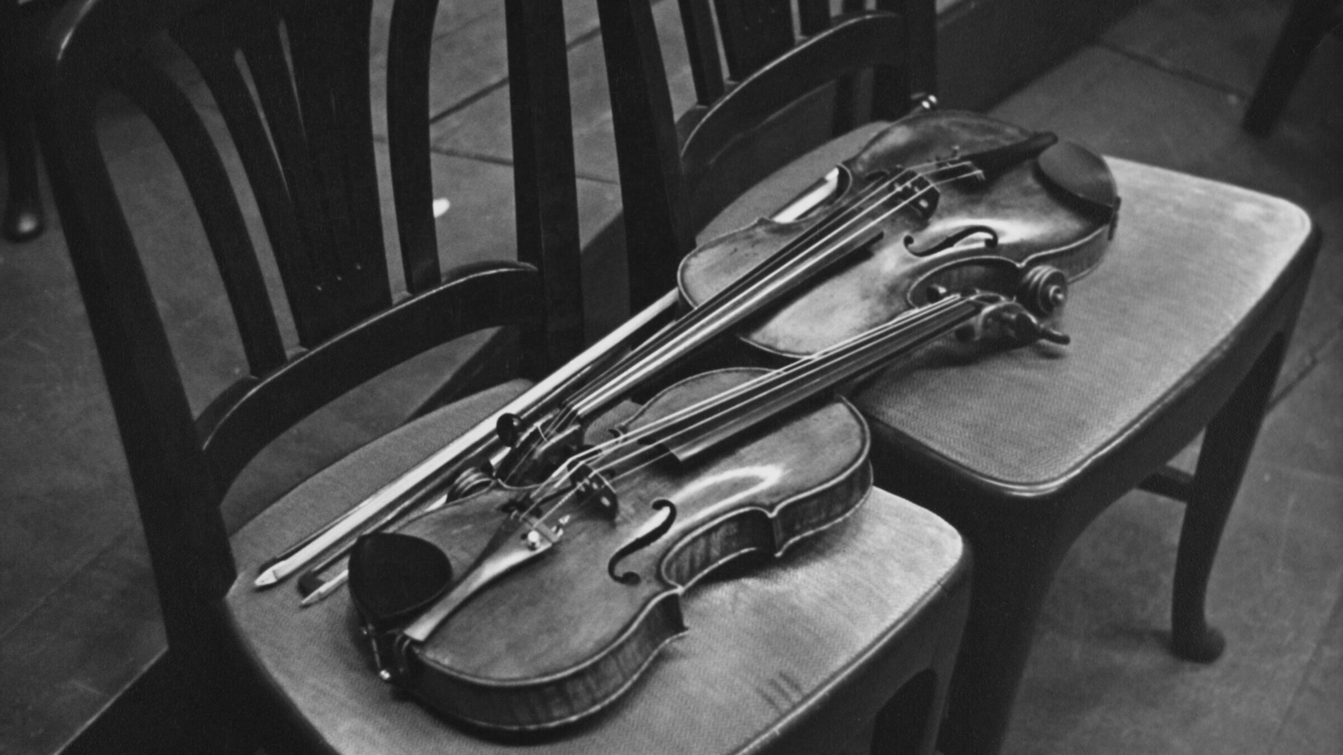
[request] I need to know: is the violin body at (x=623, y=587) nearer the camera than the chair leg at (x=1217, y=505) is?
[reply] Yep
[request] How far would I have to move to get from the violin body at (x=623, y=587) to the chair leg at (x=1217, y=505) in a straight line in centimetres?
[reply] 70 cm
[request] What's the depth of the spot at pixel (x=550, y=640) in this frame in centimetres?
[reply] 122 cm
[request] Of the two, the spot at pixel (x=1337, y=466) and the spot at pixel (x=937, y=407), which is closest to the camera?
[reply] The spot at pixel (x=937, y=407)
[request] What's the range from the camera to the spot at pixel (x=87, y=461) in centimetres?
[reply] 170 cm
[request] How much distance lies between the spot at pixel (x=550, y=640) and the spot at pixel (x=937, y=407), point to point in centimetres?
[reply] 42 cm
